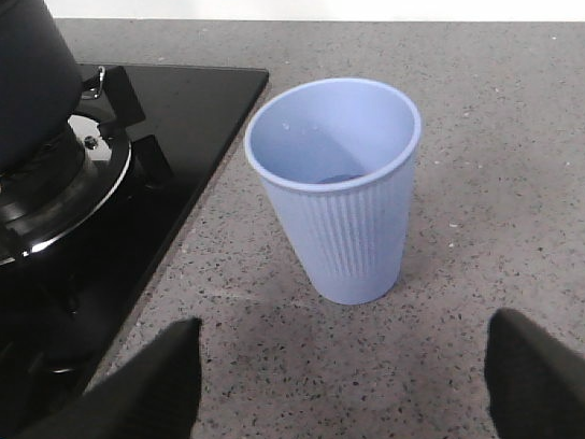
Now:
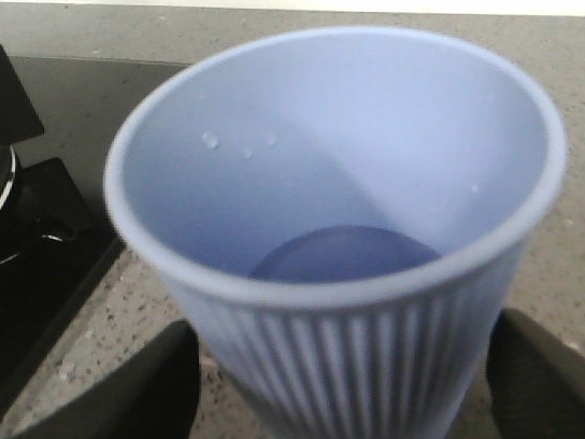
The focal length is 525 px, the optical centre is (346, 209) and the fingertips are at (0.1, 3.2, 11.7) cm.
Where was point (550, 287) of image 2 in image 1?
[448, 198]
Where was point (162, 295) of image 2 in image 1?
[231, 210]
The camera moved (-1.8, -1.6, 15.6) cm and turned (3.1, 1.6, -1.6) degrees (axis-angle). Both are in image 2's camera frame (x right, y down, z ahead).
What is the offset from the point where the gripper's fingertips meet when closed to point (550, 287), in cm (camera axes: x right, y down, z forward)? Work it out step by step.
In image 1: (448, 198)
Lens distortion: small
With the camera's turn undone = (448, 198) rotated by (-3.1, -1.6, 1.6) degrees = (433, 229)
Parallax in x = 433 - 550 = -117 px
Pixels from centre = 433 - 346 = 87 px
Depth = (focal length * move right - pixels from centre * move ahead) / parallax = (525 * (-1.8) - 87 * 15.6) / (-117) = (-945 - 1357.2) / (-117) = -2302.2 / (-117) = 19.7 cm
Right of the camera = (x - centre x) * depth / focal length = (550 - 346) * 19.7 / 525 = 7.7 cm
Down from the camera = (y - centre y) * depth / focal length = (287 - 209) * 19.7 / 525 = 2.9 cm
Offset = (right, down, depth) - fingertips = (7.7, 2.9, 19.7) - (0.1, 3.2, 11.7) = (7.6, -0.3, 8.0) cm
Would closing now pinch that exact spot? no
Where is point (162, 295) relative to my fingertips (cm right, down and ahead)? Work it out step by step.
In image 1: (231, 210)
Lens distortion: small
With the camera's turn undone = (231, 210) rotated by (-3.1, -1.6, 1.6) degrees = (215, 235)
Parallax in y = 235 - 295 = -60 px
Pixels from centre = 235 - 209 = 26 px
Depth = (focal length * move down - pixels from centre * move ahead) / parallax = (525 * (-1.6) - 26 * 15.6) / (-60) = (-840 - 405.6) / (-60) = -1245.6 / (-60) = 20.8 cm
Right of the camera = (x - centre x) * depth / focal length = (162 - 346) * 20.8 / 525 = -7.3 cm
Down from the camera = (y - centre y) * depth / focal length = (295 - 209) * 20.8 / 525 = 3.4 cm
Offset = (right, down, depth) - fingertips = (-7.3, 3.4, 20.8) - (0.1, 3.2, 11.7) = (-7.4, 0.2, 9.1) cm
Would closing now pinch that exact spot? no
